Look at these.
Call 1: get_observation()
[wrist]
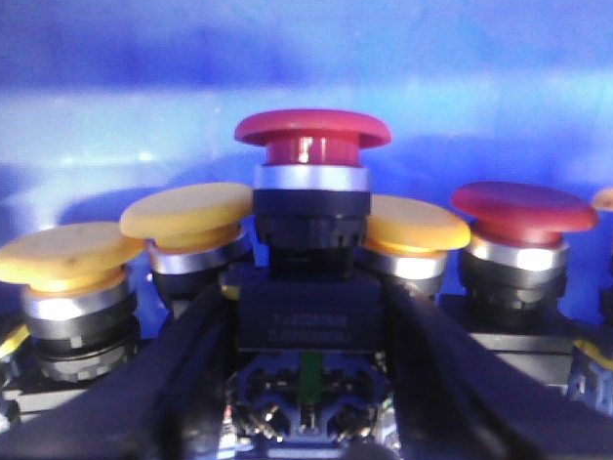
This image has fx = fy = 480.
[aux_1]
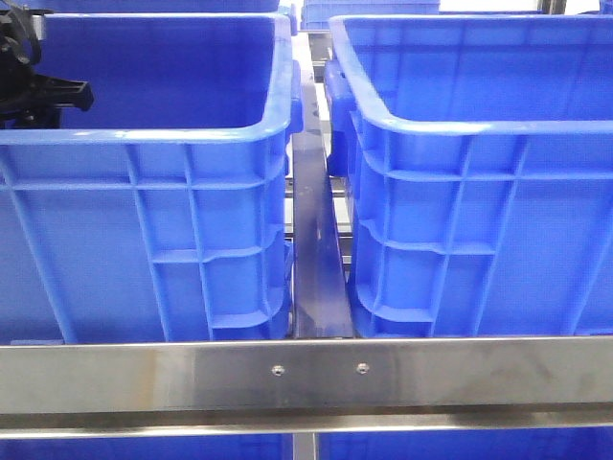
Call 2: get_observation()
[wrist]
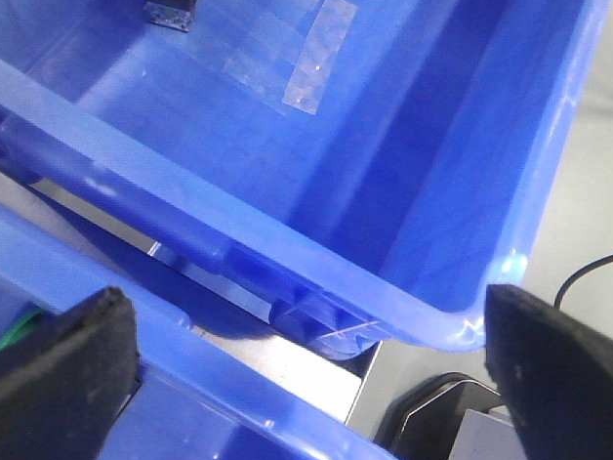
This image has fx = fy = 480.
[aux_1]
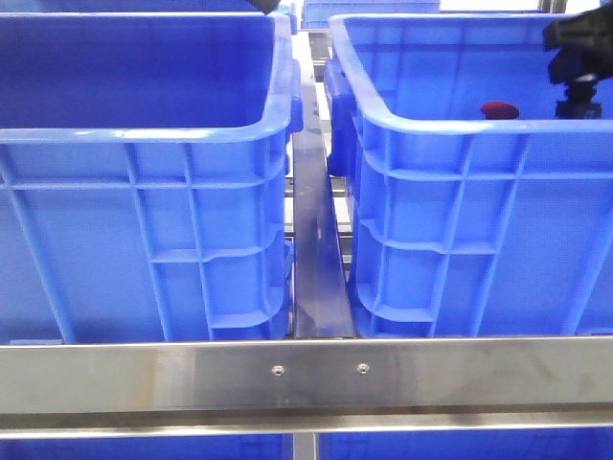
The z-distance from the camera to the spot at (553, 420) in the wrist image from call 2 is 91 mm.
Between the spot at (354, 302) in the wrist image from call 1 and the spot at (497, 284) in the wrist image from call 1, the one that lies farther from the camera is the spot at (497, 284) in the wrist image from call 1.
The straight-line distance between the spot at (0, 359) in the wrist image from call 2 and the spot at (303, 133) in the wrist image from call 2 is 326 mm.
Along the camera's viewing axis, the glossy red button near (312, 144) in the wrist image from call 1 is 103 mm out.
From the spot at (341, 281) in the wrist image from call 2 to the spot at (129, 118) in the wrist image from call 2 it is 240 mm.
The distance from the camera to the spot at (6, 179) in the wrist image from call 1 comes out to 149 mm.
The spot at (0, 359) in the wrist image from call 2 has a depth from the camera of 80 mm.
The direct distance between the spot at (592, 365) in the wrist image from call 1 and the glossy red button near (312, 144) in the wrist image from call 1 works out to 95 mm.
